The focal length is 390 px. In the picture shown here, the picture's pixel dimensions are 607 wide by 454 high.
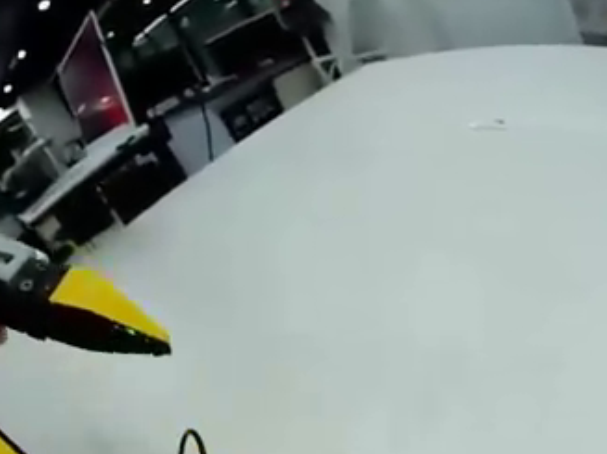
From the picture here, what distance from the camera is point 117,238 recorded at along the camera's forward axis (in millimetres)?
537

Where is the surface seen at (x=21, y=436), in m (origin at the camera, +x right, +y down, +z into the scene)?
(-0.218, 0.162, 0.217)

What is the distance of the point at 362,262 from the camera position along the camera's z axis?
27.8 cm

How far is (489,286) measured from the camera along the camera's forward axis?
216mm

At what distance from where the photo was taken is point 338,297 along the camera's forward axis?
9.98 inches

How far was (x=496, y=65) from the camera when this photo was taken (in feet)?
2.202

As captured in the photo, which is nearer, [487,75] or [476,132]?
[476,132]

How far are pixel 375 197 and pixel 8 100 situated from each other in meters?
4.541

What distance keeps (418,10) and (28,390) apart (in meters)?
2.249

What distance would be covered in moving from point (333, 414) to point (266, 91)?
2233mm

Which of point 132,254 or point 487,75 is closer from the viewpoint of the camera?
point 132,254

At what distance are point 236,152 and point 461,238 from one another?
50.3 cm

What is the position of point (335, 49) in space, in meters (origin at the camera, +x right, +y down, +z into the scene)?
(0.253, -1.138, 2.341)

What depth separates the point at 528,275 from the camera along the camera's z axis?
0.694ft

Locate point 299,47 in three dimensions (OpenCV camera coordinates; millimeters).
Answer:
(34, -1198, 2435)

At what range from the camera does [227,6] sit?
3.013 m

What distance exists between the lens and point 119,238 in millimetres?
531

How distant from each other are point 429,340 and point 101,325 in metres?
0.161

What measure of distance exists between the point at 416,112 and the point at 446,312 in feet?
1.339

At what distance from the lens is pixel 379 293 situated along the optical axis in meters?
0.244

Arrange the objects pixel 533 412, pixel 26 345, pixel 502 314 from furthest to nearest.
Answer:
pixel 26 345 > pixel 502 314 > pixel 533 412

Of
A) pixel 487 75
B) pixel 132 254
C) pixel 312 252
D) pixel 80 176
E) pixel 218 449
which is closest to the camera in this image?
pixel 218 449
